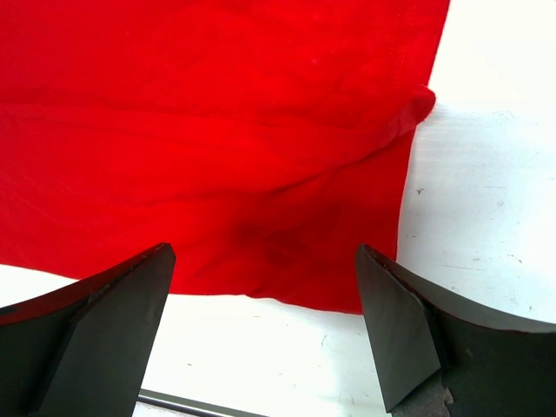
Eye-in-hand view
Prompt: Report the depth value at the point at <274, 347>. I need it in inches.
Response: 10.0

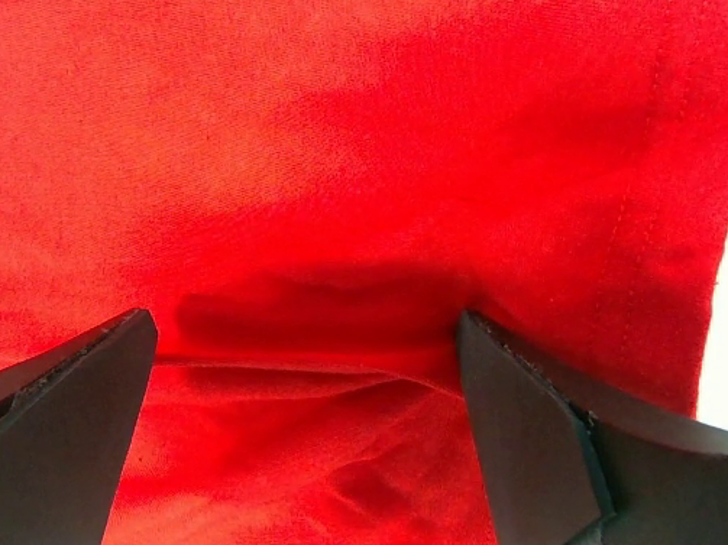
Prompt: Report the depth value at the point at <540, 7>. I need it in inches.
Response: 4.7

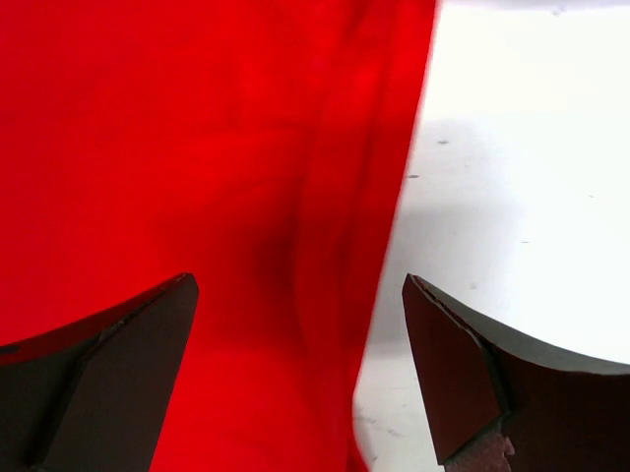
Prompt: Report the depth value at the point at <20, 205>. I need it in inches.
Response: 7.6

